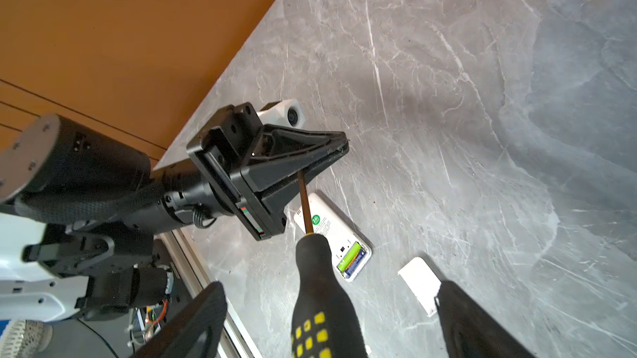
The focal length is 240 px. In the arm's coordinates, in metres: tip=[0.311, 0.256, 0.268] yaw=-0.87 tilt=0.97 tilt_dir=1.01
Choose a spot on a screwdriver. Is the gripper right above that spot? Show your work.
Screwdriver: pixel (328, 343)
Spot straight below the gripper: (327, 293)
Offset right in the picture ~ 0.005 m
Offset up in the picture ~ -0.013 m
Picture right, in the arm's axes = (cos(yaw), sin(yaw)) = (cos(-0.87), sin(-0.87)) = (0.645, -0.764)
Picture up, in the arm's axes = (-sin(yaw), cos(yaw)) = (0.764, 0.645)
Move = offset right * picture right + offset up * picture up = 0.005 * (0.645, -0.764) + (-0.013) * (0.764, 0.645) = (-0.007, -0.012) m
Goal = tip + move = (0.311, 0.256) + (-0.007, -0.012) = (0.304, 0.244) m
Distance to move = sqrt((-0.007)**2 + (-0.012)**2) = 0.014 m
Lined up (within 0.02 m)? 0.014 < 0.02, so yes
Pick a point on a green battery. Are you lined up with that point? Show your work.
Green battery: pixel (344, 263)
Spot straight below the gripper: (327, 293)
Offset right in the picture ~ -0.083 m, ignoring height (the point only appears right of the landing spot because of the viewpoint)
Offset up in the picture ~ 0.021 m
Picture right, in the arm's axes = (cos(yaw), sin(yaw)) = (cos(-0.87), sin(-0.87)) = (0.645, -0.764)
Picture up, in the arm's axes = (-sin(yaw), cos(yaw)) = (0.764, 0.645)
Move = offset right * picture right + offset up * picture up = -0.083 * (0.645, -0.764) + 0.021 * (0.764, 0.645) = (-0.037, 0.077) m
Goal = tip + move = (0.311, 0.256) + (-0.037, 0.077) = (0.274, 0.333) m
Distance to move = sqrt((-0.037)**2 + 0.077**2) = 0.085 m
Lined up (within 0.02 m)? 0.085 >= 0.02, so no
